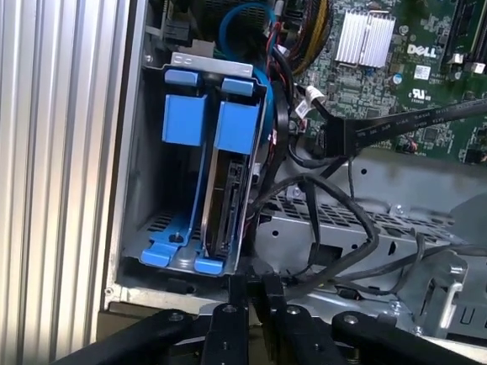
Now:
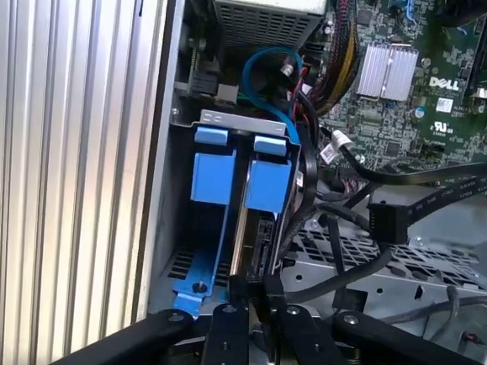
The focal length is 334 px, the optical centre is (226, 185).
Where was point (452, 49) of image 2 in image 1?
[430, 16]
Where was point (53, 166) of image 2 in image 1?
[41, 135]
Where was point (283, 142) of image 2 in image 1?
[251, 84]
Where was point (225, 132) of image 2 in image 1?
[195, 74]
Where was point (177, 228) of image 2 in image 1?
[157, 186]
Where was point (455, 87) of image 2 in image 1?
[432, 55]
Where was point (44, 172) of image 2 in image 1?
[33, 141]
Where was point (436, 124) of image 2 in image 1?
[415, 91]
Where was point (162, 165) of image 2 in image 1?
[133, 103]
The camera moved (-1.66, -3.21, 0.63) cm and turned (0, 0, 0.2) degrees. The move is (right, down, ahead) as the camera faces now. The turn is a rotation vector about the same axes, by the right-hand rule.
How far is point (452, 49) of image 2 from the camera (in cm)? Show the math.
In image 1: (430, 16)
Lens distortion: small
With the camera's turn undone = (430, 16) rotated by (0, 0, -0.2) degrees = (429, 15)
Disparity in y = 15 - 49 = -34 px
Pixels from centre = 15 - 185 = -170 px
Depth = (focal length × move down - pixels from centre × move ahead) / disparity = (334 × (-3.21) - (-170) × 0.63) / (-34) = (-1072.14 - (-107.1)) / (-34) = -965.04 / (-34) = 28.4 cm
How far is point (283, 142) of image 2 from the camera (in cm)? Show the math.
In image 1: (251, 84)
Lens distortion: small
With the camera's turn undone = (251, 84) rotated by (0, 0, -0.2) degrees = (251, 84)
Disparity in y = 84 - 142 = -58 px
Pixels from centre = 84 - 185 = -101 px
Depth = (focal length × move down - pixels from centre × move ahead) / disparity = (334 × (-3.21) - (-101) × 0.63) / (-58) = (-1072.14 - (-63.63)) / (-58) = -1008.51 / (-58) = 17.4 cm
